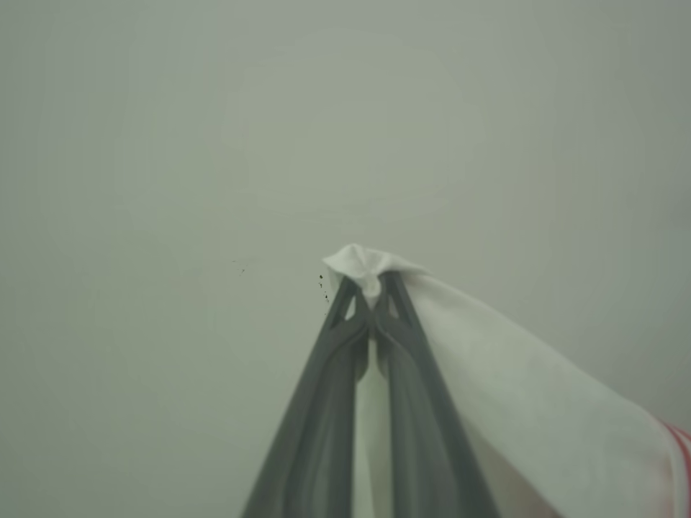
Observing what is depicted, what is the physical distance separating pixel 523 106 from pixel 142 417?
63.8 centimetres

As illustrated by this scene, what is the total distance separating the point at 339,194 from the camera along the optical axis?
453 millimetres

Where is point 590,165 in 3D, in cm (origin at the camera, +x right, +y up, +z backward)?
(36.0, 13.9, -47.0)

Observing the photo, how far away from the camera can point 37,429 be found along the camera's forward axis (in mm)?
429

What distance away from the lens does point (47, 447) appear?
1.407 feet

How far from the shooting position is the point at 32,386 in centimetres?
43.1

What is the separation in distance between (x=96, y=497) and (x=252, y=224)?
37.0cm

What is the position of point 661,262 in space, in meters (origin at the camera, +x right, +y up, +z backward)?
(0.493, -0.006, -0.485)

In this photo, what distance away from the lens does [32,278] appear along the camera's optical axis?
43.3 cm

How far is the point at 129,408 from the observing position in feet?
1.444

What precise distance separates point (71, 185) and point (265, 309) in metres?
0.271

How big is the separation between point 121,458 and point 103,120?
0.404 metres

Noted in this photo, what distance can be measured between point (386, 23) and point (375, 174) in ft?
0.667

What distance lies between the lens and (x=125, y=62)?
440 millimetres

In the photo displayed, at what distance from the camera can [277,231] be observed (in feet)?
1.482

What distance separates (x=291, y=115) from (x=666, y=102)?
56.0 cm

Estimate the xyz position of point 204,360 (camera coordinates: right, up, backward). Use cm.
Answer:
(-16.8, -12.3, -44.7)

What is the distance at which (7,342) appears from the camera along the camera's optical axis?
42.9 centimetres
